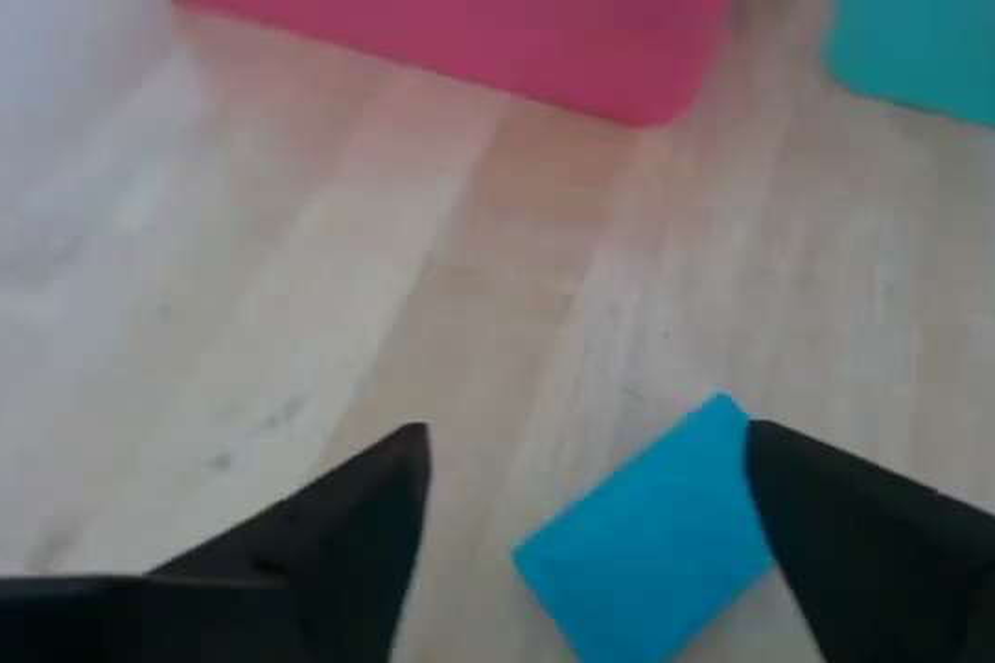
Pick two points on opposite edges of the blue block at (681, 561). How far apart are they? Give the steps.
Real size ≈ 3.7 cm
Edges: (613, 473), (720, 612)
Apparent size = √((720 - 613)² + (612 - 473)²) = 175 px
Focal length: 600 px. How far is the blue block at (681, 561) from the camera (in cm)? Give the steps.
Distance = focal length · real size / apparent size = 600 · 3.7 / 175 = 12.7 cm
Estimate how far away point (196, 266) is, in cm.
18.5
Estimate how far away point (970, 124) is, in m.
0.198
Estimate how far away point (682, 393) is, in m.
0.158
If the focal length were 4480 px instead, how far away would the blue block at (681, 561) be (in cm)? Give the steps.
Distance = focal length · real size / apparent size = 4480 · 3.7 / 175 = 94.7 cm
